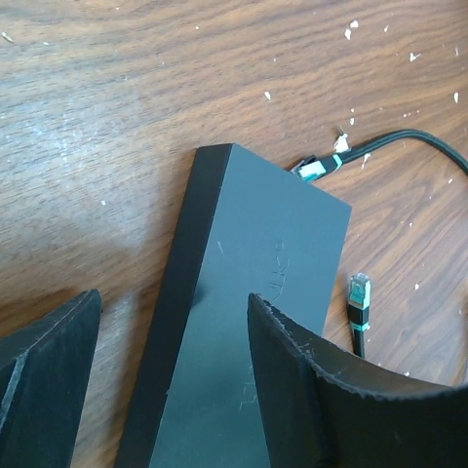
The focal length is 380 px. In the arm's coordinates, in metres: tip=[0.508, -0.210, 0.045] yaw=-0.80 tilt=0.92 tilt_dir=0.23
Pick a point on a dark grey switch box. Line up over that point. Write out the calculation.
Dark grey switch box: pixel (259, 231)
Where the gripper would land: (138, 286)
Error right in the picture: about 0.051 m
Error up in the picture: about 0.025 m
Picture right, in the arm's axes = (cos(yaw), sin(yaw)) = (cos(-0.80), sin(-0.80)) = (0.697, -0.717)
Picture up, in the arm's axes = (-sin(yaw), cos(yaw)) = (0.717, 0.697)
Move = error right * picture right + error up * picture up = 0.051 * (0.697, -0.717) + 0.025 * (0.717, 0.697) = (0.053, -0.019) m
Goal = tip + move = (0.508, -0.210) + (0.053, -0.019) = (0.561, -0.229) m
Distance to move = sqrt(0.053^2 + (-0.019)^2) = 0.056 m
Lined up to begin with (within 0.02 m)? 0.056 >= 0.02, so no
